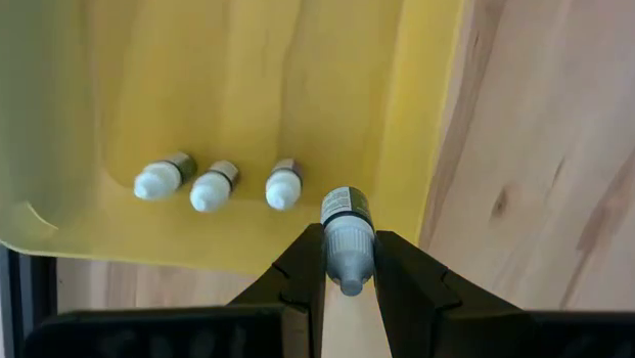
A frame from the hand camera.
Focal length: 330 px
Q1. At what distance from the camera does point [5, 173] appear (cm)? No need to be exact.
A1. From the viewpoint of this photo, point [5, 173] is 15 centimetres away.

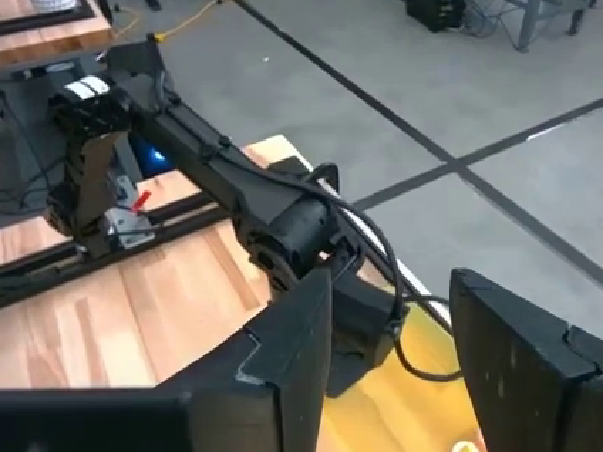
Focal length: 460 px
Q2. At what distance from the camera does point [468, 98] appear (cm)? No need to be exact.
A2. From the viewpoint of this photo, point [468, 98] is 272 centimetres away.

